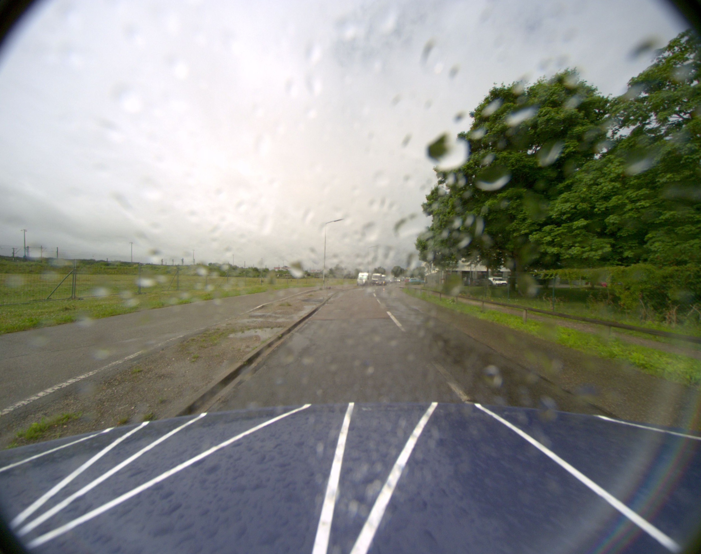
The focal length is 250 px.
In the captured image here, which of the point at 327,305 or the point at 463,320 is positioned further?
the point at 327,305

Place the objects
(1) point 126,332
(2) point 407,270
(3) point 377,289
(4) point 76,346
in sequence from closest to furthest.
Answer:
(4) point 76,346
(1) point 126,332
(3) point 377,289
(2) point 407,270

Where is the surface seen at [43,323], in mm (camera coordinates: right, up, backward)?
(-8619, -1212, -6875)

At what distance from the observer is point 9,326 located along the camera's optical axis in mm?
6436

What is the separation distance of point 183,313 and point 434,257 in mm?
19105

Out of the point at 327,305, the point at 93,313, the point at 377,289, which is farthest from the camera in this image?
the point at 377,289

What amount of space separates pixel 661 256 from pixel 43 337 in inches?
701

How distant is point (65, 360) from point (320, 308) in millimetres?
9682

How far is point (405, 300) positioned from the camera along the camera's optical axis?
55.3 feet

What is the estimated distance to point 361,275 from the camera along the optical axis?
47603 mm

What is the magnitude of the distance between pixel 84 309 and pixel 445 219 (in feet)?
65.5

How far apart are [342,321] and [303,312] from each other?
2.92 m

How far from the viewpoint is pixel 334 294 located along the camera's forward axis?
2362 cm

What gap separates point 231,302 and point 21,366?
956 centimetres

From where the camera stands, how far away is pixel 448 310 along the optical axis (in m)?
12.2

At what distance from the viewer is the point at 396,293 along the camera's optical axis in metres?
23.4

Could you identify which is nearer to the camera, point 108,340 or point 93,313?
point 108,340

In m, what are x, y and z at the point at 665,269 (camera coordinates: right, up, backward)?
(9.92, 0.33, -7.78)

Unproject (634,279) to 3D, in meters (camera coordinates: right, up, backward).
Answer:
(8.08, 0.02, -7.03)

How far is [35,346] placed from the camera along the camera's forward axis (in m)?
5.07

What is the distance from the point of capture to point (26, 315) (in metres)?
7.91

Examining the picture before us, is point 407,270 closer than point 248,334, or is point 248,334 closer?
point 248,334

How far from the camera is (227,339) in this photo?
656cm
